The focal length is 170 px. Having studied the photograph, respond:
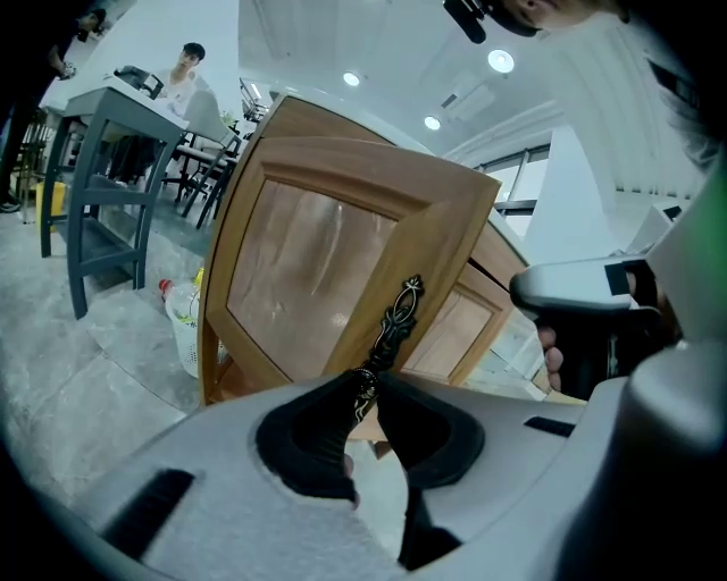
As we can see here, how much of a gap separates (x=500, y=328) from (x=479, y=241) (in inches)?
8.32

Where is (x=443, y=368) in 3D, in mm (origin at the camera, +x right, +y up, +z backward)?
(181, -182, -342)

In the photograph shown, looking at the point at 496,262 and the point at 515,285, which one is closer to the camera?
the point at 515,285

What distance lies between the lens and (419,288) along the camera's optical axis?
0.10 metres

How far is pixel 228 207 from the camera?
0.18 metres

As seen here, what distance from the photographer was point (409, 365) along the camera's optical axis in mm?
320

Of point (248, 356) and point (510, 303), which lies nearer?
point (248, 356)

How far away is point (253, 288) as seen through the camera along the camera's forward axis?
19.1 centimetres

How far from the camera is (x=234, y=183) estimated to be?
176 mm

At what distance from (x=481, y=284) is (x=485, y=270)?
26mm

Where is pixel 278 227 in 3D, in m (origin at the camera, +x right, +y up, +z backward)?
(-0.088, 0.063, -0.165)

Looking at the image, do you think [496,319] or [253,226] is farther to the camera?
[496,319]

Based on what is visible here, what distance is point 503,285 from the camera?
291 mm

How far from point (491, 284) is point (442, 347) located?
0.16m

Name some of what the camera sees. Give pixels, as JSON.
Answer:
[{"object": "cabinet door", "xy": [318, 261]}]

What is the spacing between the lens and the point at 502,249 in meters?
0.26

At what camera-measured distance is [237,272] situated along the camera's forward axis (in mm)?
213

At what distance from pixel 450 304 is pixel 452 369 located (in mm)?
181
